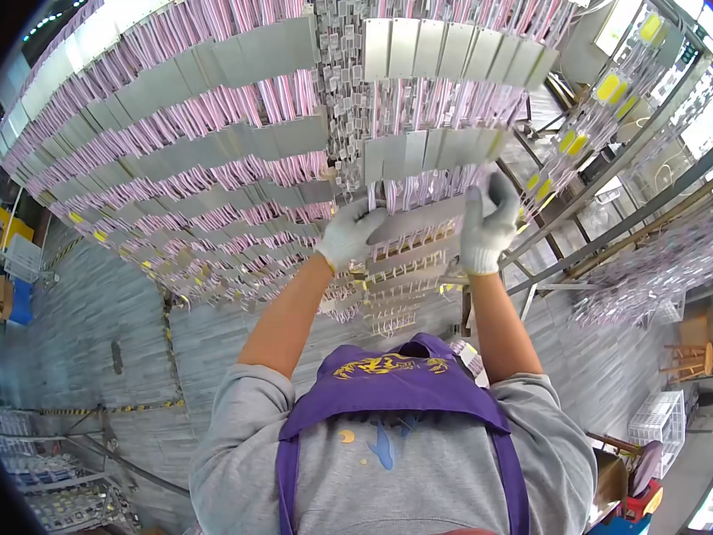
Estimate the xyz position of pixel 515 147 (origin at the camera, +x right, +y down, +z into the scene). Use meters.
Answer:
(1.241, -0.968, 1.763)

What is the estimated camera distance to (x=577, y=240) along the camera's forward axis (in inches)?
59.63

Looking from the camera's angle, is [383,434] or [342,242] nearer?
[383,434]

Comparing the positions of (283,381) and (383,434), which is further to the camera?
(283,381)

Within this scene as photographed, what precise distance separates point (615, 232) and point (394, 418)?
2.986 feet

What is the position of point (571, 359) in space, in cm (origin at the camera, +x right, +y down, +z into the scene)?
(134.1, 58.5, 126.1)

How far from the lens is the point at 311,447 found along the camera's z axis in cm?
20.2

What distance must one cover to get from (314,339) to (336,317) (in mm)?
186

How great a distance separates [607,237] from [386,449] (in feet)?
3.009

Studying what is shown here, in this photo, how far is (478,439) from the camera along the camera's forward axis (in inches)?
7.73

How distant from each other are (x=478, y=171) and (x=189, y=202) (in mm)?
625

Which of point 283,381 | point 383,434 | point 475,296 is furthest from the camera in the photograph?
point 475,296

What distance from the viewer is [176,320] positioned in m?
1.367

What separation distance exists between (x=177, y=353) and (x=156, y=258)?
767mm

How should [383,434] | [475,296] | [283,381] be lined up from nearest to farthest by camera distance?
1. [383,434]
2. [283,381]
3. [475,296]

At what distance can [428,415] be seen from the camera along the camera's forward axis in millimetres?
239

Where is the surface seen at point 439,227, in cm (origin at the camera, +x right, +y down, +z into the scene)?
(18.5, -9.0, 59.6)

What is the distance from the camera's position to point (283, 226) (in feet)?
2.238

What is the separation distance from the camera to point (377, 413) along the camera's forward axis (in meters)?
0.248

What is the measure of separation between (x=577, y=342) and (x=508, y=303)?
62.00 inches

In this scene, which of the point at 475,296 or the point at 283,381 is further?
the point at 475,296

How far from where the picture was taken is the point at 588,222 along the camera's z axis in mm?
1614

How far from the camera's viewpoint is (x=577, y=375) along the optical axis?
1238 mm
